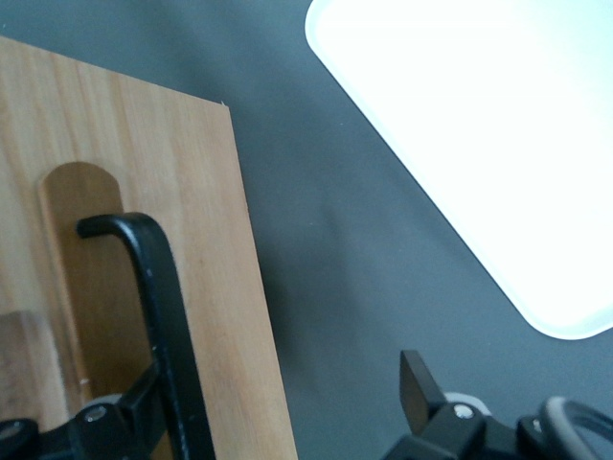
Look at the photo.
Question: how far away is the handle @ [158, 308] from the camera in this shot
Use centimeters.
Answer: About 11.7 centimeters.

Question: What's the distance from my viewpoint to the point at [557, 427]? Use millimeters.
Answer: Somewhere near 84 millimeters.

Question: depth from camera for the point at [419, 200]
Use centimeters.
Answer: Around 34.5 centimeters.

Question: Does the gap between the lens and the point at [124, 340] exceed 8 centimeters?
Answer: Yes.

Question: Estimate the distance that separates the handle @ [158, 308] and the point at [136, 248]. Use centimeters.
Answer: Straight line: 2.1 centimeters.

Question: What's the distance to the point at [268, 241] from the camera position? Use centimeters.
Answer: Roughly 42.3 centimeters.

